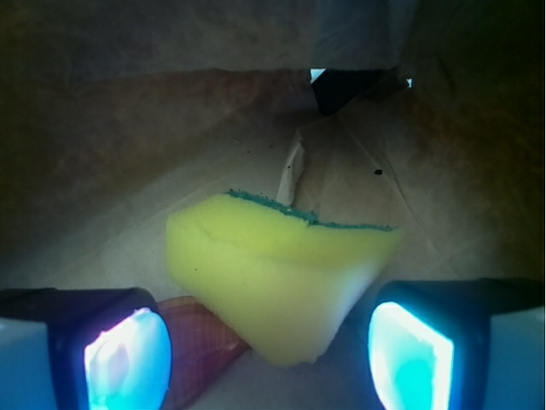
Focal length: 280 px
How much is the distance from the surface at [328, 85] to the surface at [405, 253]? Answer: 0.074 meters
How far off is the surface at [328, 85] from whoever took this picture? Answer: 0.112 meters
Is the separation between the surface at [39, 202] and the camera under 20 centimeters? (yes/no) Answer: Yes
